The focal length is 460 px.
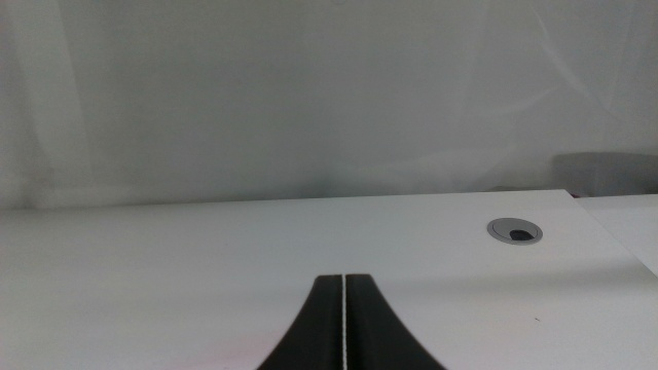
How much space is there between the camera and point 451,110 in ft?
1.938

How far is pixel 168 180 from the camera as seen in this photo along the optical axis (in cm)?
59.1

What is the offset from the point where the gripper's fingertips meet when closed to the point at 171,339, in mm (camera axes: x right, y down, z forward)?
(-129, 90, 256)

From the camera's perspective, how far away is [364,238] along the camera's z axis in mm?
504

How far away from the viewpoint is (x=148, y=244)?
0.511 metres

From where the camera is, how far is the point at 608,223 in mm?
540

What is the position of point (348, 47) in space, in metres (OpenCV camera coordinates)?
(0.030, -0.163, 0.541)

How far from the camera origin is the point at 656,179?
2.203 feet

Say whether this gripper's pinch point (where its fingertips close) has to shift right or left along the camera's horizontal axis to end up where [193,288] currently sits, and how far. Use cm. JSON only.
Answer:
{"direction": "left", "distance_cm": 12.7}

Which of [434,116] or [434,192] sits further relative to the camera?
[434,192]

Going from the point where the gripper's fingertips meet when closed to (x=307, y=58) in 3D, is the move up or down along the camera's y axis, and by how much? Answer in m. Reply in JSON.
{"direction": "up", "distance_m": 0.183}

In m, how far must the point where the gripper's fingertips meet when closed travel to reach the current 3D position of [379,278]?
0.328

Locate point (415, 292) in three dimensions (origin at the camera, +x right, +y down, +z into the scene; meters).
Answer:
(0.084, 0.094, 0.418)

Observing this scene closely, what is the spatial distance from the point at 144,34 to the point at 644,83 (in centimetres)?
62.5

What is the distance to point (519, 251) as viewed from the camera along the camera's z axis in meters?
0.472

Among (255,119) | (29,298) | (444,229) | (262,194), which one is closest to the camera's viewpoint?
(29,298)

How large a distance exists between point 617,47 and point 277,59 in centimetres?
42.6

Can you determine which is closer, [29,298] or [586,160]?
[29,298]

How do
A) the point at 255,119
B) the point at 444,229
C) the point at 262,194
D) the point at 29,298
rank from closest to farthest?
1. the point at 29,298
2. the point at 444,229
3. the point at 255,119
4. the point at 262,194

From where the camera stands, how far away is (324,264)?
1.519 ft

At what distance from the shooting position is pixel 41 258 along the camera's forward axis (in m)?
0.493

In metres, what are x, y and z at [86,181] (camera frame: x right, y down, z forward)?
(-0.294, -0.008, 0.583)

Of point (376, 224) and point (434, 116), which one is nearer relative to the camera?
point (376, 224)

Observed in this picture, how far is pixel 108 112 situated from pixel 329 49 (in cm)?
26.9

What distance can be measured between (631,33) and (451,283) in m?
0.414

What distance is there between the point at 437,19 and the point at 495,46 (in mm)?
83

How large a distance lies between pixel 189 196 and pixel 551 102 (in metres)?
0.484
